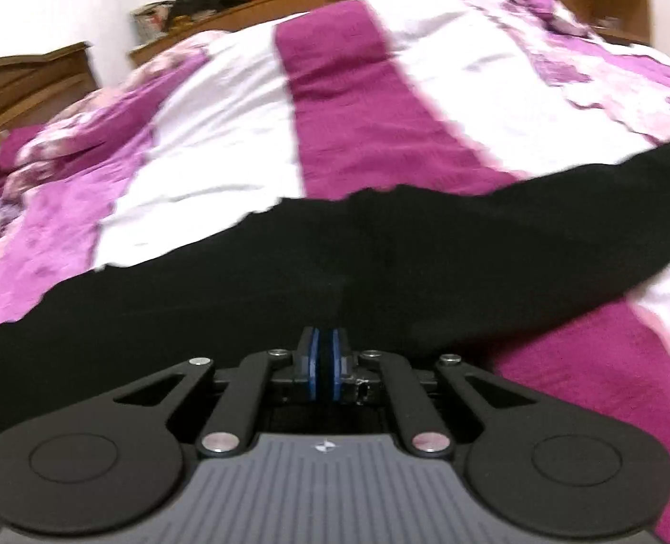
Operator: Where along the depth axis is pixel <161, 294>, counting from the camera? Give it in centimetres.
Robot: 28.1 centimetres
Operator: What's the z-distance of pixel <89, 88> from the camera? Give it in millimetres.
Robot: 1338 millimetres
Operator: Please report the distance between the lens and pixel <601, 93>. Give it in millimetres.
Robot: 354 millimetres
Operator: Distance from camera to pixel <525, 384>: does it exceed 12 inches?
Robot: nope
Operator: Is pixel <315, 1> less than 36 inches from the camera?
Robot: nope
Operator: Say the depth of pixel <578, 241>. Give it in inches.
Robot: 7.8 inches
